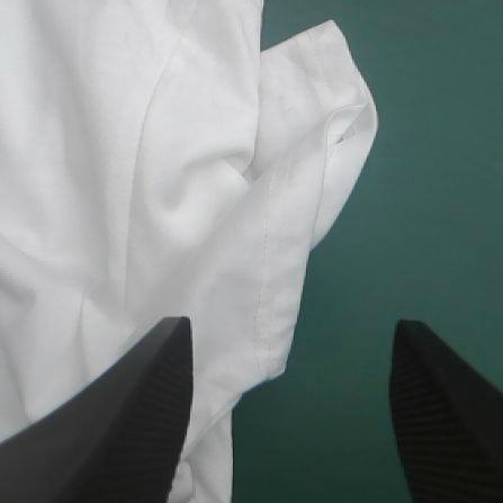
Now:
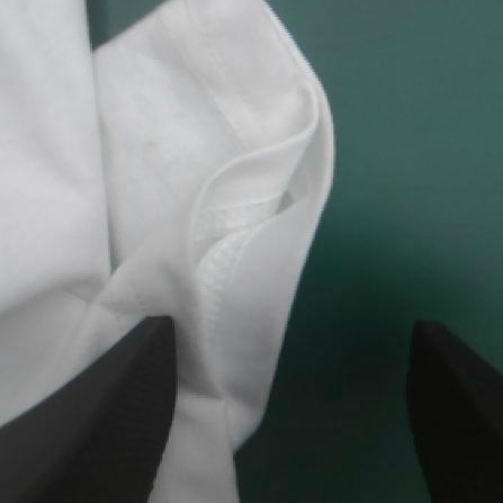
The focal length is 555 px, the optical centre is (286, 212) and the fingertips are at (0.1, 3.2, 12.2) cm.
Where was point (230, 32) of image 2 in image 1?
[327, 51]
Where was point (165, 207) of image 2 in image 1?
[285, 130]
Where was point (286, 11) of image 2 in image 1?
[357, 48]
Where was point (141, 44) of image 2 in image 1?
[284, 50]
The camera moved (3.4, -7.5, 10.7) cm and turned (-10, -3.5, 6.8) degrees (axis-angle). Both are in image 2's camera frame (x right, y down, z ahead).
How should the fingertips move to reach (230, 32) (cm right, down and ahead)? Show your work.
In image 1: (327, 51)
Lens distortion: small
Without the rotation = (327, 51) rotated by (10, 3.5, -6.8) degrees = (338, -68)
Shift in x = 338 - 230 = 108 px
Pixels from centre = 338 - 286 = 52 px
Depth = (focal length · move right - pixels from centre · move ahead) / shift = (555 · 3.4 - 52 · 10.7) / 108 = (1887 - 556.4) / 108 = 1330.6 / 108 = 12.3 cm
Right of the camera = (x - centre x) · depth / focal length = (230 - 286) · 12.3 / 555 = -1.2 cm
Down from the camera = (y - centre y) · depth / focal length = (32 - 212) · 12.3 / 555 = -4.0 cm
From the fingertips = (right, down, depth) - fingertips = (-1.2, -4.0, 12.3) - (0.1, 3.2, 12.2) = (-1.3, -7.2, 0.1) cm
Between the fingers? no
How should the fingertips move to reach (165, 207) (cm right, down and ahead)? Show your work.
In image 1: (285, 130)
Lens distortion: small
Without the rotation = (285, 130) rotated by (10, 3.5, -6.8) degrees = (304, 26)
Shift in y = 26 - 207 = -181 px
Pixels from centre = 26 - 212 = -186 px
Depth = (focal length · move down - pixels from centre · move ahead) / shift = (555 · (-7.5) - (-186) · 10.7) / (-181) = (-4162.5 - (-1990.2)) / (-181) = -2172.3 / (-181) = 12.0 cm
Right of the camera = (x - centre x) · depth / focal length = (165 - 286) · 12.0 / 555 = -2.6 cm
Down from the camera = (y - centre y) · depth / focal length = (207 - 212) · 12.0 / 555 = -0.1 cm
From the fingertips = (right, down, depth) - fingertips = (-2.6, -0.1, 12.0) - (0.1, 3.2, 12.2) = (-2.7, -3.3, -0.2) cm
Between the fingers? no
